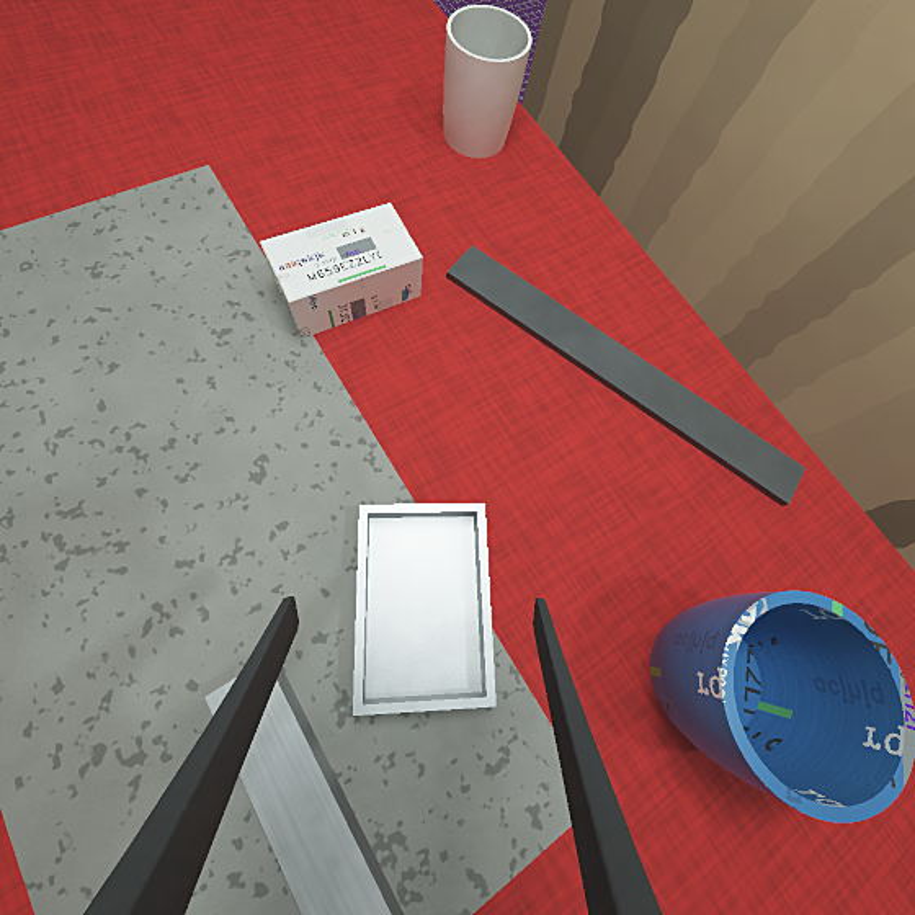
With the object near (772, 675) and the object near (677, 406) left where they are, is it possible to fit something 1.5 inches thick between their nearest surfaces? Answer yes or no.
yes

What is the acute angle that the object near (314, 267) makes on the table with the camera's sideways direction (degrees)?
28°

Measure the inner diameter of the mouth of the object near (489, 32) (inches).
1.9 inches

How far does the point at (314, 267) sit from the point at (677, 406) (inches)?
8.7 inches

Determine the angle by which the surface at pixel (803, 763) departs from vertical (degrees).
5°

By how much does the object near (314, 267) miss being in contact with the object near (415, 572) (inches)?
4.3 inches

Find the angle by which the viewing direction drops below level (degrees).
70°

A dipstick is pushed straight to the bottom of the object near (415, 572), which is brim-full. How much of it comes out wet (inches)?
0.5 inches

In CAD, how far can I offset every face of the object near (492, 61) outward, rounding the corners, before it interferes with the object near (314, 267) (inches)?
3.8 inches

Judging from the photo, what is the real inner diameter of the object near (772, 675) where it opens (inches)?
2.6 inches

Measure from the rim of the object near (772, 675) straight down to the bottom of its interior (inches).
2.5 inches

